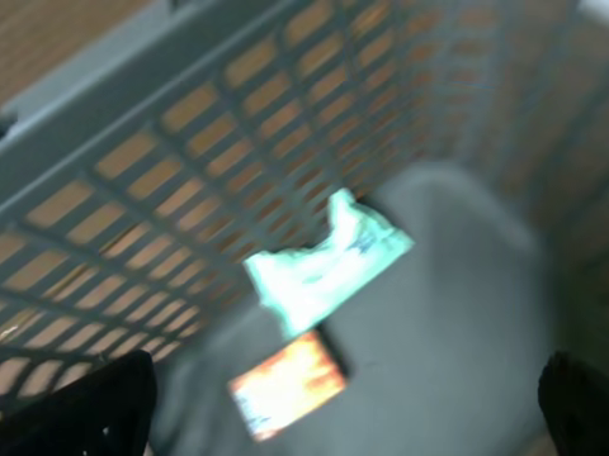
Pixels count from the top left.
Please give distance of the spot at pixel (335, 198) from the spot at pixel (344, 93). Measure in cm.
10.3cm

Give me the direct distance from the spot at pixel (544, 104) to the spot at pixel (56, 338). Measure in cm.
33.0cm

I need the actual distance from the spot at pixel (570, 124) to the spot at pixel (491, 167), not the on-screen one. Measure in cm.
9.7cm

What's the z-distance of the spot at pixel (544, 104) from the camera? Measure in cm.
24.0cm

